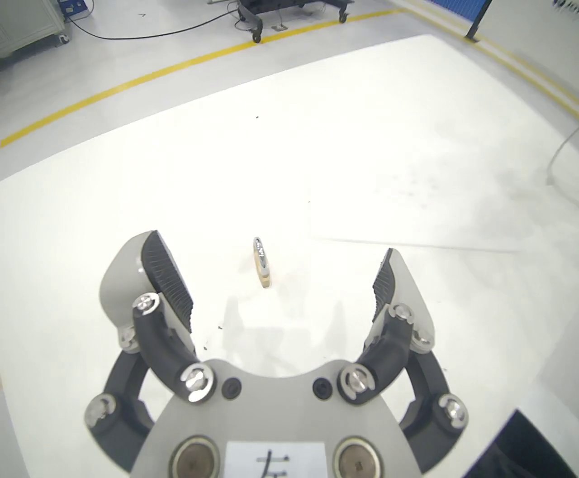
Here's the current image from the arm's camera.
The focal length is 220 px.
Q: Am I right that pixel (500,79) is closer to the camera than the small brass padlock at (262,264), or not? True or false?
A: False.
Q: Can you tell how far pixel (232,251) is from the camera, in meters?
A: ~0.257 meters.
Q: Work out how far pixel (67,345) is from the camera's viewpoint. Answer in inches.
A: ~8.2 inches.
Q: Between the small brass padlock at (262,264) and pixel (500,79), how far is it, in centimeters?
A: ~293.3 centimeters.
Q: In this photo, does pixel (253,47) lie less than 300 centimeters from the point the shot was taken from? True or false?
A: True.
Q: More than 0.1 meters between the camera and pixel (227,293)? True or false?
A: True.
